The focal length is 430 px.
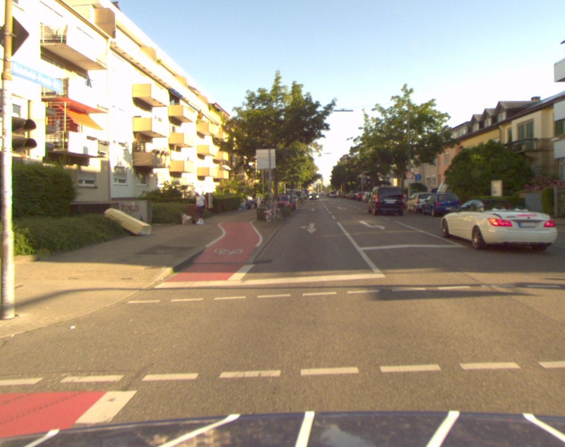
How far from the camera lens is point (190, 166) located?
144 feet

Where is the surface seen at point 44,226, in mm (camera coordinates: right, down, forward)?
(-6719, 47, 12651)

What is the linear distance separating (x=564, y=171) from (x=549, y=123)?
4003mm

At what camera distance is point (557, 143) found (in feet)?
94.2

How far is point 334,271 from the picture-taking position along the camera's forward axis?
9033 mm

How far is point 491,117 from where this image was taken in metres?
44.8

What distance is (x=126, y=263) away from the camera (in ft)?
36.3

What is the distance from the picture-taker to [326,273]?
30.2 feet

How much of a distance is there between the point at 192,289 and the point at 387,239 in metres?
7.28

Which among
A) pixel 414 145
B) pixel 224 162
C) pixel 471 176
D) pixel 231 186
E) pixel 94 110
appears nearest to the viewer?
pixel 94 110

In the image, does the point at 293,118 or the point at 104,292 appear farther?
the point at 293,118

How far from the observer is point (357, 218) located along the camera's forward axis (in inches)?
915

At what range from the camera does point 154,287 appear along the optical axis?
28.9 feet

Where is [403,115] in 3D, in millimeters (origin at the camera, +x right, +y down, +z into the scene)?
(10435, -9250, 35469)

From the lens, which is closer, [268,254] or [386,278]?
[386,278]

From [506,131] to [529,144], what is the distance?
6.26m

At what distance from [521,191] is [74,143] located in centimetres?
2566

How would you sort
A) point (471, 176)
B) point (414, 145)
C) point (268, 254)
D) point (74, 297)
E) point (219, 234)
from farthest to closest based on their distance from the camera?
1. point (414, 145)
2. point (471, 176)
3. point (219, 234)
4. point (268, 254)
5. point (74, 297)

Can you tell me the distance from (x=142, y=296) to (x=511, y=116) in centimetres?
3905

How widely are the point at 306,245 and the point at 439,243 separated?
13.7 ft

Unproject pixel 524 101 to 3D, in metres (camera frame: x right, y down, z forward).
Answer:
(24.46, -12.28, 40.67)

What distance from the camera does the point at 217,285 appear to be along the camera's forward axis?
8.80m

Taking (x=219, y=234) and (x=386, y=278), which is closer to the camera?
(x=386, y=278)
